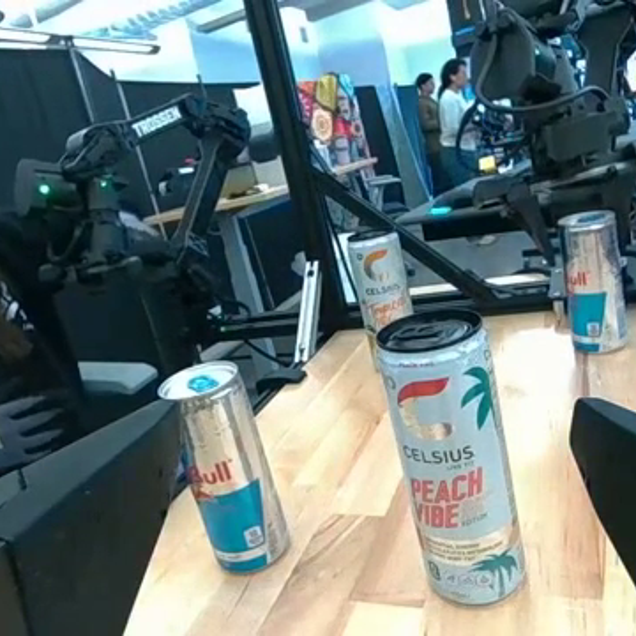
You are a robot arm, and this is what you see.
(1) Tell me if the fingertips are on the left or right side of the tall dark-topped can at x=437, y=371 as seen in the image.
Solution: left
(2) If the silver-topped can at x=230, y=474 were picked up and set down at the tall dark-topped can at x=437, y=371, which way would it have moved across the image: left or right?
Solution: right
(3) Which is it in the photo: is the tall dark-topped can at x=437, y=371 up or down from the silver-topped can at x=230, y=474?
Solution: up
